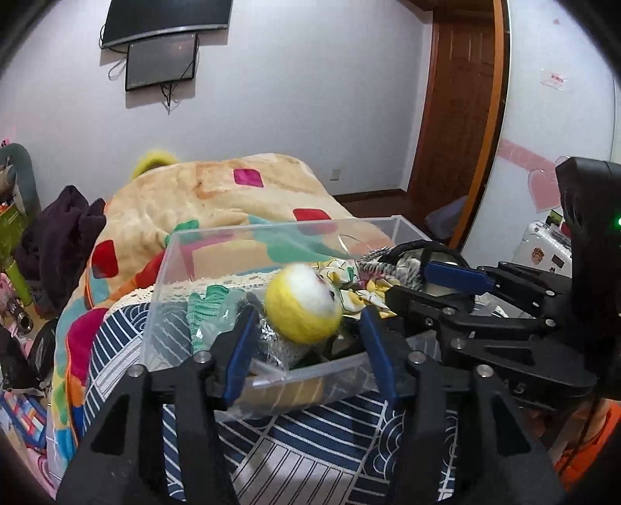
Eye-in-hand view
Operator: Which is closer: the point at [455, 227], the point at [250, 160]?
Robot: The point at [250, 160]
Operator: Compare the depth of the point at [155, 234] and the point at [444, 85]. Which is farther?
Robot: The point at [444, 85]
Operator: What's the camera depth reading for the point at [484, 184]?
Robot: 0.97 m
Operator: What's the depth of the point at [262, 131] in this frame?
Robot: 1.32 m
